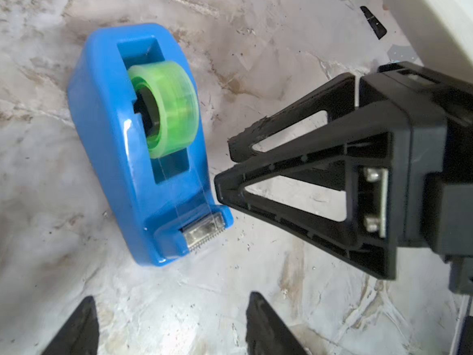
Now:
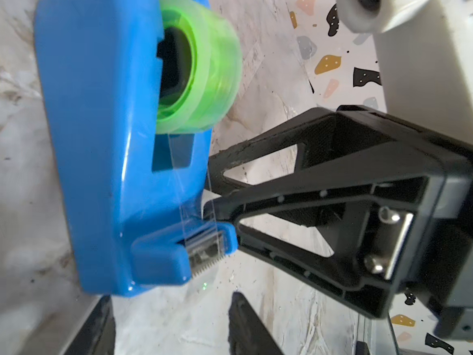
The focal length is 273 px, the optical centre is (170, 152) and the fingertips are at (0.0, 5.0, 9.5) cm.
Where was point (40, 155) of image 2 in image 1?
[49, 153]
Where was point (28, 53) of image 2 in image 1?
[34, 87]
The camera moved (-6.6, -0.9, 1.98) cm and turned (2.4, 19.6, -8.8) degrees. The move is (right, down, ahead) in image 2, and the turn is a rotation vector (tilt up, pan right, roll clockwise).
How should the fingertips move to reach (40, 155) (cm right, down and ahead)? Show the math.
Match in image 1: (49, 153)
Lens distortion: small
With the camera's turn undone = (49, 153) rotated by (-2.4, -19.6, 8.8) degrees = (-88, 134)
Parallax in x = -88 - 40 = -128 px
Pixels from centre = -88 - 170 = -258 px
Depth = (focal length * move right - pixels from centre * move ahead) / parallax = (273 * (-6.6) - (-258) * 1.98) / (-128) = (-1801.8 - (-510.84)) / (-128) = -1290.96 / (-128) = 10.1 cm
Right of the camera = (x - centre x) * depth / focal length = (40 - 170) * 10.1 / 273 = -4.8 cm
Down from the camera = (y - centre y) * depth / focal length = (155 - 152) * 10.1 / 273 = 0.1 cm
Offset = (right, down, depth) - fingertips = (-4.8, 0.1, 10.1) - (0.0, 5.0, 9.5) = (-4.8, -4.9, 0.6) cm
Would closing now pinch that exact spot? no
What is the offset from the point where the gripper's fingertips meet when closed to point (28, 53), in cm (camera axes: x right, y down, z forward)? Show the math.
Match in image 1: (34, 87)
Lens distortion: small
With the camera's turn undone = (34, 87) rotated by (-2.4, -19.6, 8.8) degrees = (-94, 49)
Parallax in x = -94 - 28 = -122 px
Pixels from centre = -94 - 170 = -264 px
Depth = (focal length * move right - pixels from centre * move ahead) / parallax = (273 * (-6.6) - (-264) * 1.98) / (-122) = (-1801.8 - (-522.72)) / (-122) = -1279.08 / (-122) = 10.5 cm
Right of the camera ≈ -5.5 cm
Down from the camera ≈ -3.6 cm
Offset = (right, down, depth) - fingertips = (-5.5, -3.6, 10.5) - (0.0, 5.0, 9.5) = (-5.5, -8.6, 1.0) cm
Would closing now pinch that exact spot? no
